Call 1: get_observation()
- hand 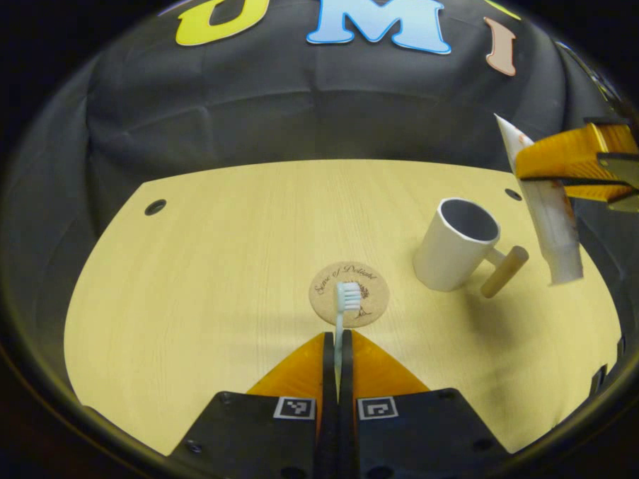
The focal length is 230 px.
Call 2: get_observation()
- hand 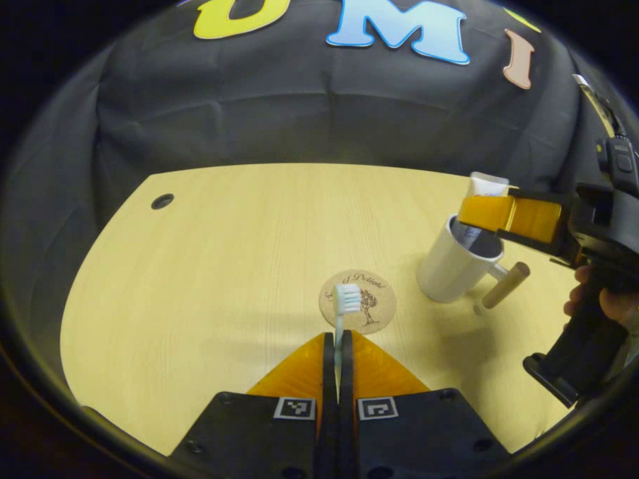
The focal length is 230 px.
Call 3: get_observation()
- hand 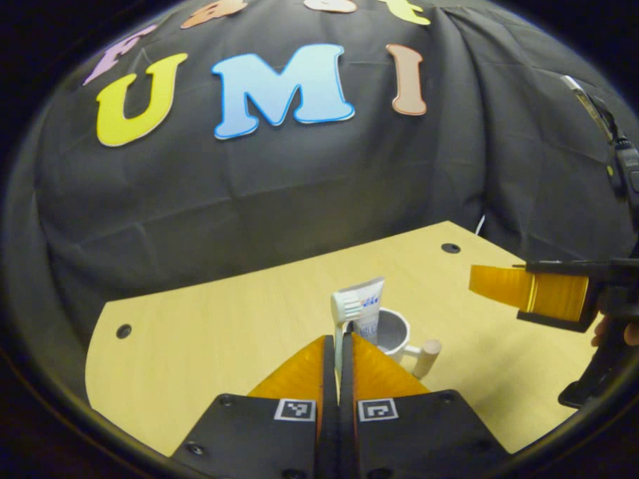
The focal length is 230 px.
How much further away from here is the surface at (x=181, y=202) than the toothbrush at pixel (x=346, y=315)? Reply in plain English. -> The surface at (x=181, y=202) is farther by 37.0 centimetres.
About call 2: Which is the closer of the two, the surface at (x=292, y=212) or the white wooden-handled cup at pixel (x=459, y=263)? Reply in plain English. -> The white wooden-handled cup at pixel (x=459, y=263), I think.
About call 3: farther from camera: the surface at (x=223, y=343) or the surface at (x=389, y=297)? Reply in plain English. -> The surface at (x=389, y=297) is more distant.
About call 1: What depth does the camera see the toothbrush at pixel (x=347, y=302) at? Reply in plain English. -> Close to 13.6 centimetres.
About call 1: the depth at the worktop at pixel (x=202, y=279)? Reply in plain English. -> About 23.9 centimetres from the camera.
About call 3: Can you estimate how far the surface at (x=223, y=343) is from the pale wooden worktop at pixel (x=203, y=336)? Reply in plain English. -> It comes to 5.9 centimetres.
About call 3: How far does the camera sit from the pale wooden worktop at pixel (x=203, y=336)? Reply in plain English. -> Roughly 39.9 centimetres from the viewpoint.
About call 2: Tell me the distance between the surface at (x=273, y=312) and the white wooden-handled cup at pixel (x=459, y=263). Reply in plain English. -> Straight line: 23.2 centimetres.
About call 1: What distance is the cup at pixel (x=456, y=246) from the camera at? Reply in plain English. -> Its depth is about 17.0 centimetres.
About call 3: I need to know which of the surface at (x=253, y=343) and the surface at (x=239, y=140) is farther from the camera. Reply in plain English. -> The surface at (x=239, y=140) is the more distant one.
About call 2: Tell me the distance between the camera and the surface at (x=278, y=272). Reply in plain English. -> That's 30.8 centimetres.
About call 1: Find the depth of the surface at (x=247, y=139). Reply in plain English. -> I'd say 53.3 centimetres.
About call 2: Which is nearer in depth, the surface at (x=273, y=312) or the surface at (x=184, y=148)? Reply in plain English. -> That's the surface at (x=273, y=312).
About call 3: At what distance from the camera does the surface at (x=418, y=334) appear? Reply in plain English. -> It's 38.6 centimetres away.
